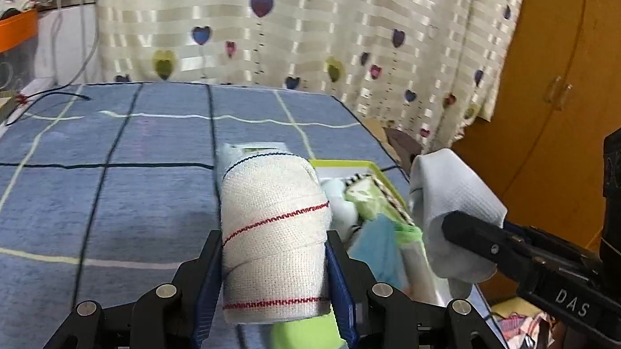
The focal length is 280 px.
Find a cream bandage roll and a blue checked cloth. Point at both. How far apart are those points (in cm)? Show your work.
Cream bandage roll: at (276, 214), depth ≈ 10.2 cm
Blue checked cloth: at (90, 202), depth ≈ 29.4 cm
Difference across the image ≈ 23.4 cm
Depth difference = 29.4 − 10.2 = 19.2 cm
Distance = √(difference across the image² + depth difference²) = √(23.4² + 19.2²) = 30.3 cm
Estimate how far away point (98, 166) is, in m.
0.344
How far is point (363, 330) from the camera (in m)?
0.064
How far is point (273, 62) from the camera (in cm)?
71.6
